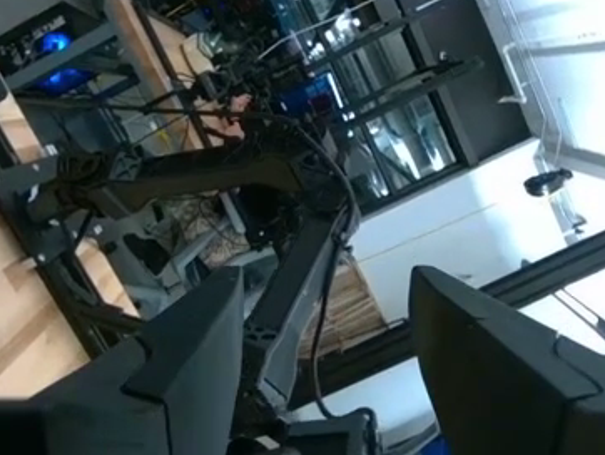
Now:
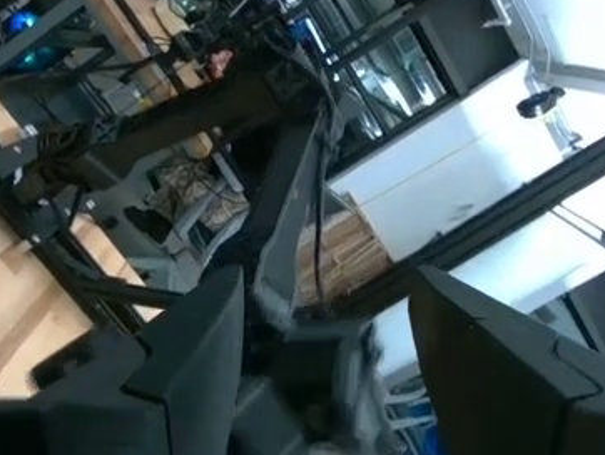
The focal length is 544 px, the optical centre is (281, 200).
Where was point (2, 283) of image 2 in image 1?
[2, 298]
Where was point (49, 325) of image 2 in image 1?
[41, 346]
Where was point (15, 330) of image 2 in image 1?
[8, 347]
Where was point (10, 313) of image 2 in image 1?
[5, 329]
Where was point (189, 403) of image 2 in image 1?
on the gripper
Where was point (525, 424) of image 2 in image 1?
on the gripper
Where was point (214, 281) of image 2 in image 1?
on the gripper
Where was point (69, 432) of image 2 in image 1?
on the gripper
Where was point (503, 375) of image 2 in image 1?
on the gripper
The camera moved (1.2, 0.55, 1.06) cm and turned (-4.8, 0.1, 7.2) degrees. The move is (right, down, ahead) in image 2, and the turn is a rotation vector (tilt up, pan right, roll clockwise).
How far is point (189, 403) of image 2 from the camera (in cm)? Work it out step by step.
Same point in image 1: it moves with the camera, so can't triangulate
Depth by eye: about 6.7 cm
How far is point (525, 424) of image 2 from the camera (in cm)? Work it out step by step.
Same point in image 1: it moves with the camera, so can't triangulate
Depth by eye: about 6.5 cm
